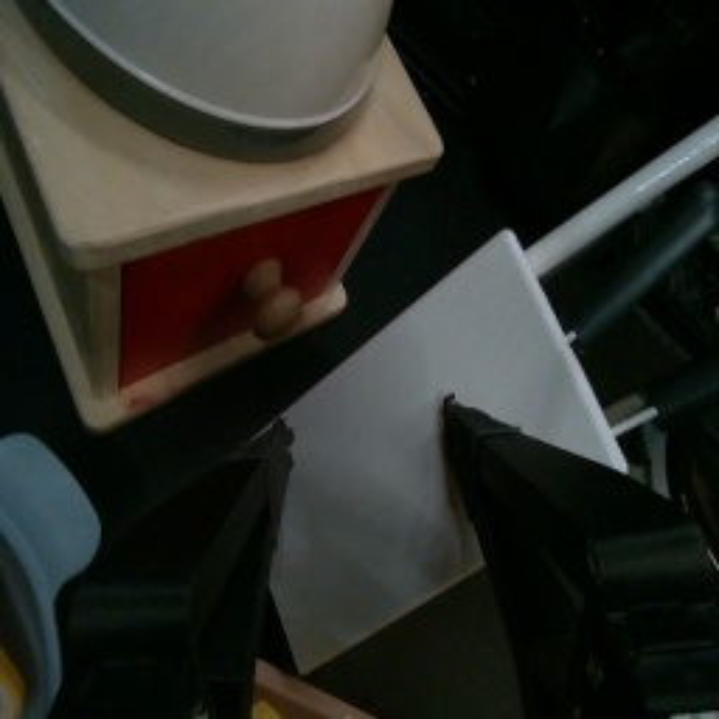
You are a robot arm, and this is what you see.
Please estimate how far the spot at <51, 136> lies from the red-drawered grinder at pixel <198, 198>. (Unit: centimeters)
approximately 3.6 cm
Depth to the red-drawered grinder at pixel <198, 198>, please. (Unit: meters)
approximately 0.124 m
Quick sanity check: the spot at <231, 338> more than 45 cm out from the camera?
nope
